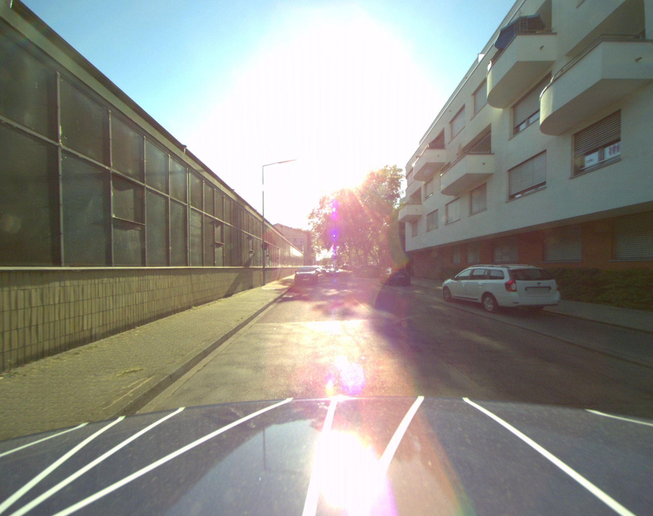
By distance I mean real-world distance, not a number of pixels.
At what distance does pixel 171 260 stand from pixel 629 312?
12.8 m

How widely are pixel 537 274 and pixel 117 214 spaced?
10644 mm

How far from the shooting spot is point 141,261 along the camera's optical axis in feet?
20.0

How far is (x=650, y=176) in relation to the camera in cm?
661

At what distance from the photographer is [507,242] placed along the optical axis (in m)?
14.5

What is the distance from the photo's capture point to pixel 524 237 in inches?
511

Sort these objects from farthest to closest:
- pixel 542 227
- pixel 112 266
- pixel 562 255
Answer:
pixel 542 227 → pixel 562 255 → pixel 112 266

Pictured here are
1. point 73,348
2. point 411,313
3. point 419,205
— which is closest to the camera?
point 73,348

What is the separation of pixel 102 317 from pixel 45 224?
5.88 ft

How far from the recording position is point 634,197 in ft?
22.8

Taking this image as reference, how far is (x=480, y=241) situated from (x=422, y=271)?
11818mm

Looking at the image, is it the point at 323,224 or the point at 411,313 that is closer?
the point at 411,313

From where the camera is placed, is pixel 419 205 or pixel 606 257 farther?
pixel 419 205

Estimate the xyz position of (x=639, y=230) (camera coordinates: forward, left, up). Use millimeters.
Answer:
(8109, -10370, 914)

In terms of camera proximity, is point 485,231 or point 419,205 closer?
point 485,231

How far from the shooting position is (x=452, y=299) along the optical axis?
34.2ft

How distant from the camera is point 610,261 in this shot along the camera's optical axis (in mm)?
8841

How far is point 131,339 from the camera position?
5310mm

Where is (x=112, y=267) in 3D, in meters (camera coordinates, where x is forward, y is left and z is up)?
(5.27, 4.27, -0.20)

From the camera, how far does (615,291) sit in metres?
8.03

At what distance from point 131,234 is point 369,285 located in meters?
13.9

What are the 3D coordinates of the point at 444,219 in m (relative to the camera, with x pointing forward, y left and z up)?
(19.18, -9.02, 2.89)

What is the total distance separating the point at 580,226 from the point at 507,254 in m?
4.44
